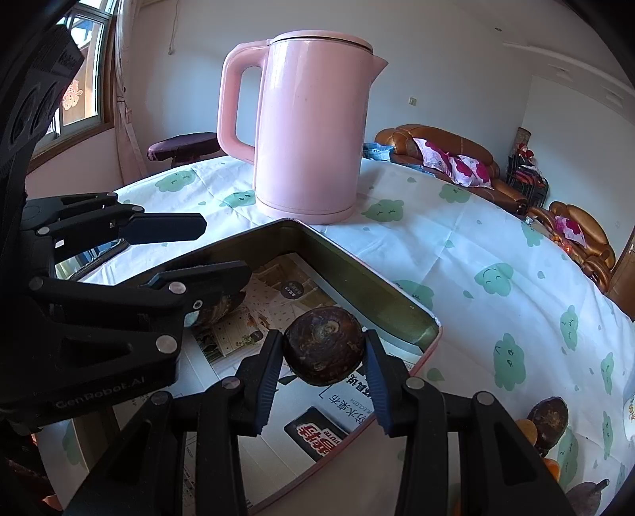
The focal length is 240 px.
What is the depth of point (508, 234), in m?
0.256
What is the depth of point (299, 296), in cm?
19.1
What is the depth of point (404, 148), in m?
2.018
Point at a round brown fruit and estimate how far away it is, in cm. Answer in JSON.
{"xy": [324, 351], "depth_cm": 10.1}
